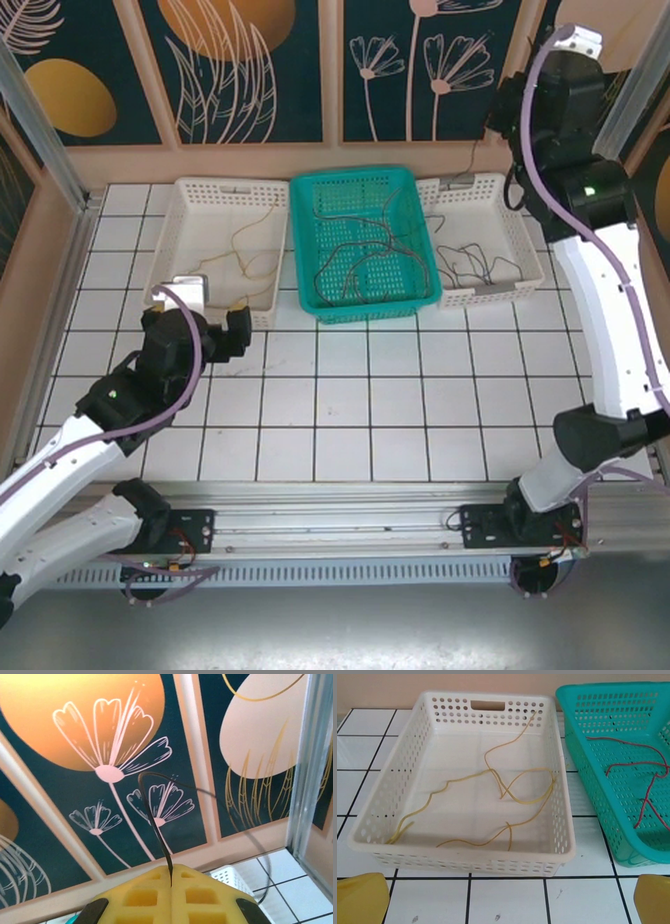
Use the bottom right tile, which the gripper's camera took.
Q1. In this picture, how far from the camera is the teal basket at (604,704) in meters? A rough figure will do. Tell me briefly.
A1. Depth: 0.48 meters.

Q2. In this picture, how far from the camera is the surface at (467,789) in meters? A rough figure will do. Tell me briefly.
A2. Depth: 0.43 meters.

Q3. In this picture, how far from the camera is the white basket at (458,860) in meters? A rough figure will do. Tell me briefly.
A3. Depth: 0.29 meters.

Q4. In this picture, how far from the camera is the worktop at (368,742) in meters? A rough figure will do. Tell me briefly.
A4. Depth: 0.50 meters.

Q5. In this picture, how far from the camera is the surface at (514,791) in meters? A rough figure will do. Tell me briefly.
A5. Depth: 0.43 meters.

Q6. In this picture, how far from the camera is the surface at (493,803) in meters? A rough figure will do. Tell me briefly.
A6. Depth: 0.41 meters.

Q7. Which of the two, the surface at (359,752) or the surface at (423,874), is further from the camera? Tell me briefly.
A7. The surface at (359,752) sits farther back.

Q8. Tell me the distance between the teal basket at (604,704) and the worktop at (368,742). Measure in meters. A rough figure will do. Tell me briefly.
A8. That's roughly 0.47 meters.

